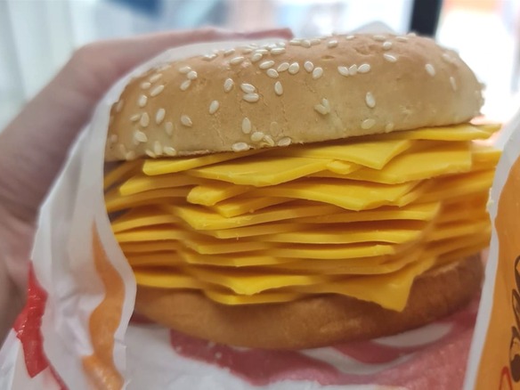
**Question:** How long is the bottom bun located at (312,313) in actual size? Tell me briefly.
**Answer:** It measures roughly 10.1 cm.

**Question:** How wide is the burger located at (302,189), for grasping purposes? Tell me briefly.
**Answer:** Around 11.2 cm, I'd say.

**Question:** Give me the depth of the bottom bun located at (312,313). Tell me briefly.
**Answer:** About 24.3 cm.

**Question:** How long is the golden brown bun located at (295,98) from one end to the other? Tell me briefly.
**Answer:** Somewhere around 10.4 cm.

**Question:** How much length does the stack of cheese slice located at (305,215) have? Tell me briefly.
**Answer:** 10.7 cm.

